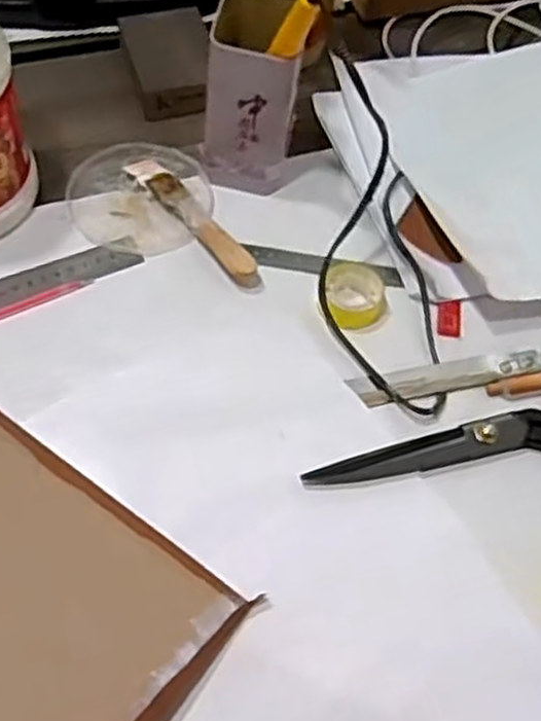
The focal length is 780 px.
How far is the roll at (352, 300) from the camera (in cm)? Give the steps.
Edges: (354, 261), (354, 332)
Real span ≈ 4.7 cm
Span in pixels = 332 - 261 = 71 px
Distance = focal length * real span / span in pixels = 780 * 4.7 / 71 = 51.6 cm
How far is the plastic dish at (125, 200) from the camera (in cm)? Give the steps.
Edges: (66, 200), (213, 200)
Real span ≈ 10.7 cm
Span in pixels = 213 - 66 = 147 px
Distance = focal length * real span / span in pixels = 780 * 10.7 / 147 = 56.8 cm
